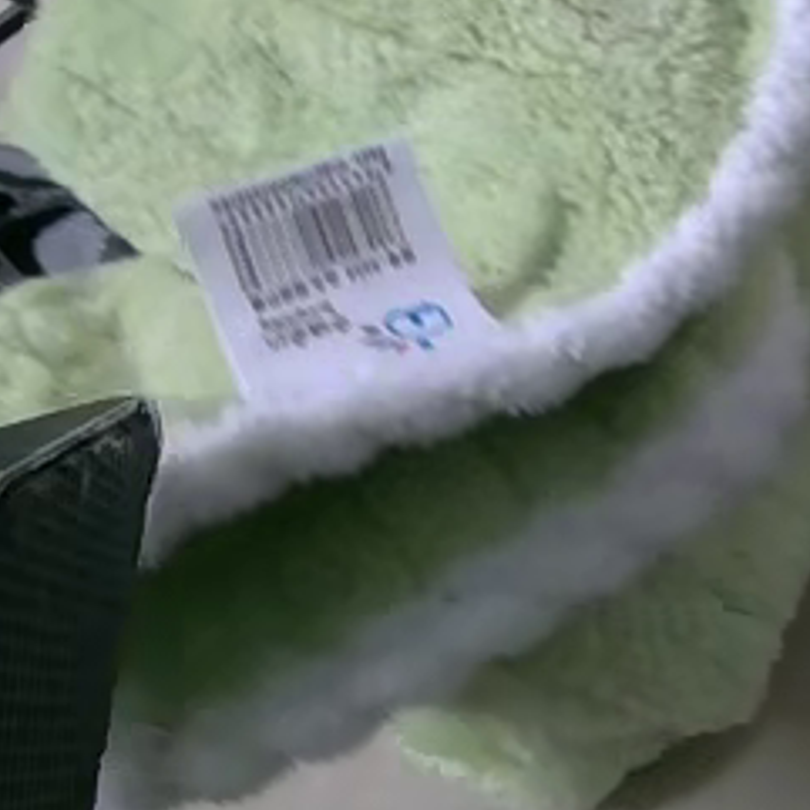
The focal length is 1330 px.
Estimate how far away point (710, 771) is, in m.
0.153
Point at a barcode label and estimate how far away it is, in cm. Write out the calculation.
Location: (317, 253)
Endpoints: (217, 320), (448, 239)
Size in the image = sqrt((448 - 217)^2 + (320 - 239)^2) = 245 px
Actual size: about 2.6 cm
Depth = focal length * actual size / size in the image = 1330 * 2.6 / 245 = 14.1 cm
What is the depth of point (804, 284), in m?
0.140
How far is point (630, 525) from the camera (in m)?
0.125
